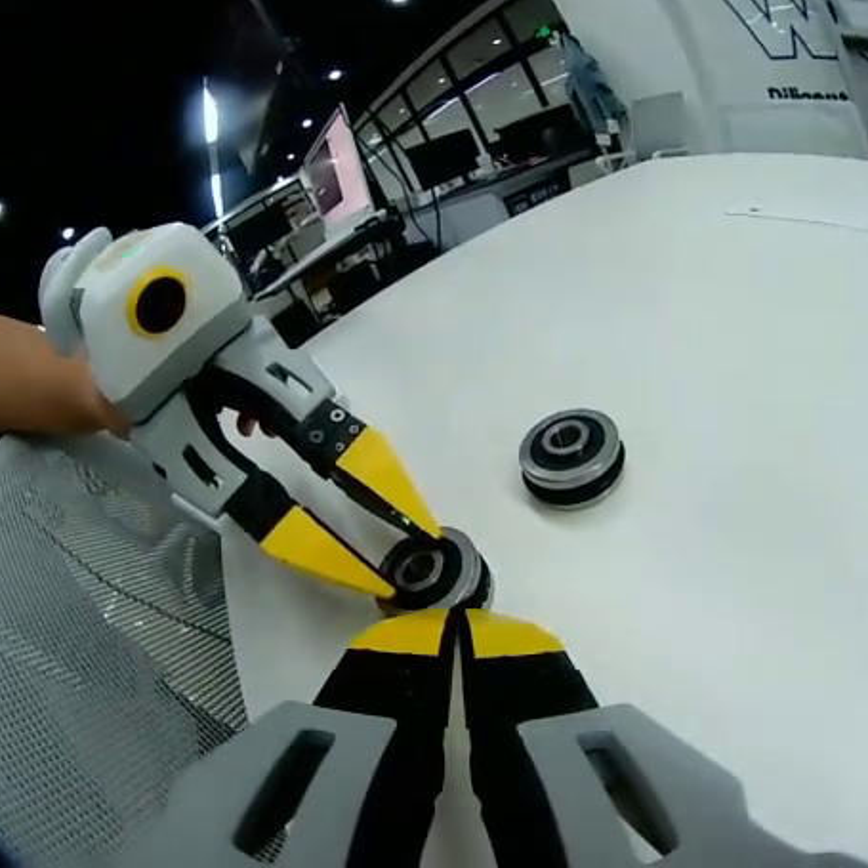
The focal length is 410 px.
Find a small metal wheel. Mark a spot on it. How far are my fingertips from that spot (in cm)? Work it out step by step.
Where the fingertips would meet: at (457, 606), depth ≈ 12.5 cm
Small metal wheel: at (573, 456), depth ≈ 15.1 cm
Ahead = object depth − fingertip depth = 15.1 − 12.5 = 2.6 cm
Right of the fingertips ≈ 4.6 cm
Down from the fingertips ≈ -4.8 cm
Total distance = √(ahead² + right² + down²) = √(2.6² + 4.6² + (-4.8)²) = 7.1 cm
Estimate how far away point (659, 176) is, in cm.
61.1
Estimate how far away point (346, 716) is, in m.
0.053
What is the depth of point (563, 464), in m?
0.152
